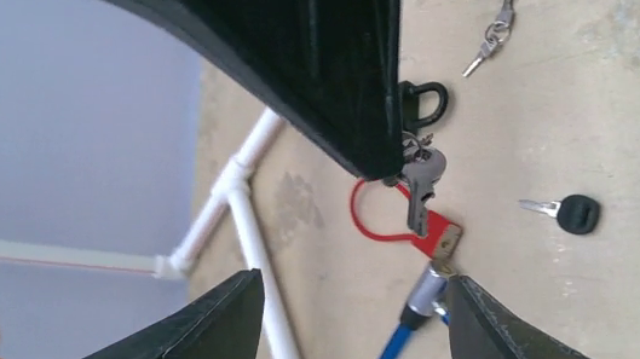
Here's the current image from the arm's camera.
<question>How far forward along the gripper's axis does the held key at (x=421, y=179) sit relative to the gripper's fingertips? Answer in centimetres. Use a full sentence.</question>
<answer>The gripper's remaining advance to be level with the held key at (x=421, y=179) is 3.2 centimeters.</answer>
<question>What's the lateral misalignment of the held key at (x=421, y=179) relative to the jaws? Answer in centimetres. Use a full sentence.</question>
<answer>Compared with the fingertips, the held key at (x=421, y=179) sits off to the side by 2.0 centimeters to the right.</answer>
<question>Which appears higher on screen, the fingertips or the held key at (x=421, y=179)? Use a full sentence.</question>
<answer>In the 2D image, the held key at (x=421, y=179) appears higher than the fingertips.</answer>
